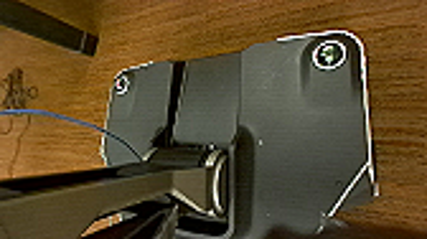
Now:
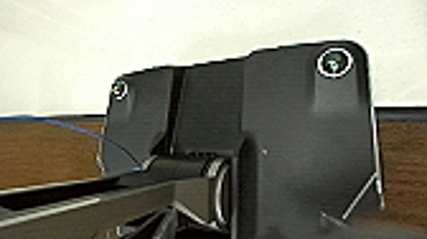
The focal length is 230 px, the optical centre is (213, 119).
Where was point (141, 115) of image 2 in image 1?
[141, 109]
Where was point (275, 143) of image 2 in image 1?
[271, 135]
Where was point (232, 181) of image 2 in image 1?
[229, 171]
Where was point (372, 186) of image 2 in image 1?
[364, 175]
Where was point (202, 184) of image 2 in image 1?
[199, 173]
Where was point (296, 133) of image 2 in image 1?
[291, 125]
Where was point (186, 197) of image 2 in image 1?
[184, 185]
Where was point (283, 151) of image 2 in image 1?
[278, 142]
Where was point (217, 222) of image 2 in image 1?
[214, 210]
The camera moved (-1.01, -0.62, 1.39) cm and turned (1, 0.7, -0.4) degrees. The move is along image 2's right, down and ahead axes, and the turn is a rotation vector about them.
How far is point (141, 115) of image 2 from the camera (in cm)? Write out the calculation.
Match in image 1: (141, 109)
Lens distortion: small
With the camera's turn undone = (141, 109) rotated by (-1, -0.7, 0.4) degrees = (138, 112)
Disparity in x = 138 - 141 = -3 px, too small to triangulate
Depth ≈ 60.3 cm
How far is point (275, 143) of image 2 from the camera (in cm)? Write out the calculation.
Match in image 1: (271, 135)
Lens distortion: small
With the camera's turn undone = (271, 135) rotated by (-1, -0.7, 0.4) degrees = (268, 139)
Disparity in x = 268 - 275 = -7 px, too small to triangulate
Depth ≈ 43.4 cm
